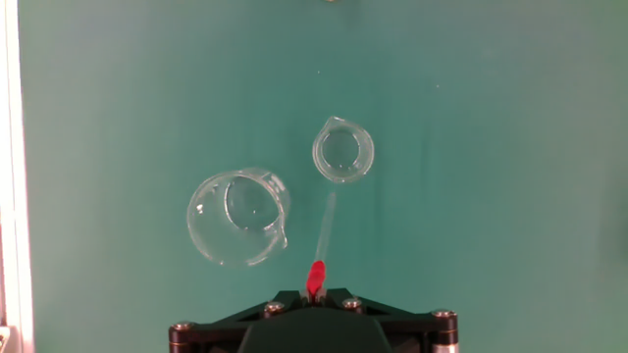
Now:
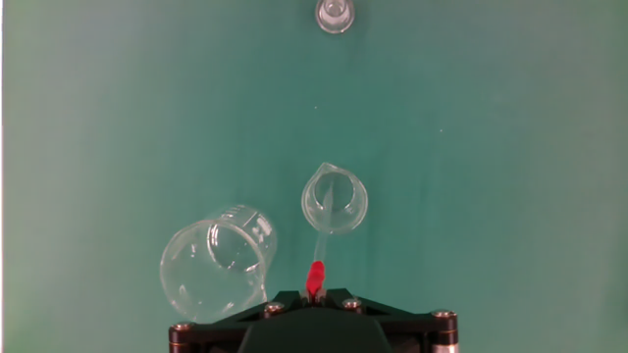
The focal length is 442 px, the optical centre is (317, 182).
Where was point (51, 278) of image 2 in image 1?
[77, 249]
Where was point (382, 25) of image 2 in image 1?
out of view
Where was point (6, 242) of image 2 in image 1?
[31, 218]
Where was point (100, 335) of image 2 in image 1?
[127, 301]
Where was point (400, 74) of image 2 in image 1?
[396, 30]
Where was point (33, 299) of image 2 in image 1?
[61, 271]
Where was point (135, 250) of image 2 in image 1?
[156, 216]
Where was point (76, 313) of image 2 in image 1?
[102, 281]
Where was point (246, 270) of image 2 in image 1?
[264, 229]
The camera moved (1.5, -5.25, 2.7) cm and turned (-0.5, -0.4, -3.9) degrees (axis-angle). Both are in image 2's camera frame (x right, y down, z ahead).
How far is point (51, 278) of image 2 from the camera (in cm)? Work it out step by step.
In image 1: (77, 249)
Lens distortion: small
Without the rotation = (77, 249) rotated by (0.5, 0.4, 3.9) degrees = (77, 229)
Disparity in y = 229 - 278 = -49 px
Pixels from centre = 229 - 182 = 47 px
Depth = (focal length * move down - pixels from centre * move ahead) / disparity = (442 * (-5.25) - 47 * 2.7) / (-49) = (-2320.5 - 126.9) / (-49) = -2447.4 / (-49) = 49.9 cm
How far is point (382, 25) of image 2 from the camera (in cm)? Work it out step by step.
In image 1: out of view, so can't triangulate
Depth: about 44.7 cm
